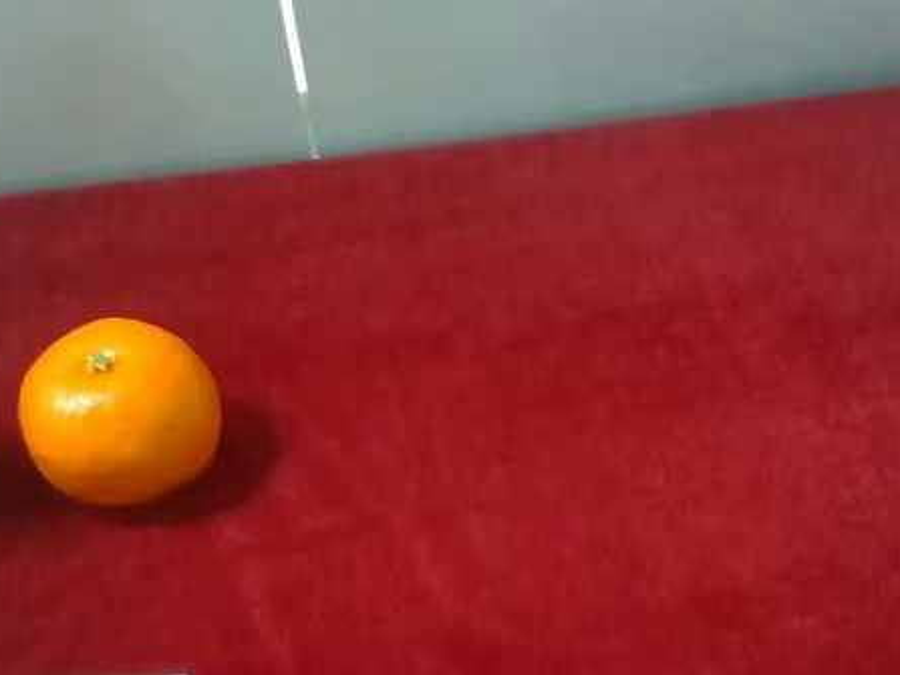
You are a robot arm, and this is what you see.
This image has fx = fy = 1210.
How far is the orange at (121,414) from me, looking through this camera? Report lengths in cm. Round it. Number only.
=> 45
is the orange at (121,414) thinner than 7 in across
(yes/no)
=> Yes.
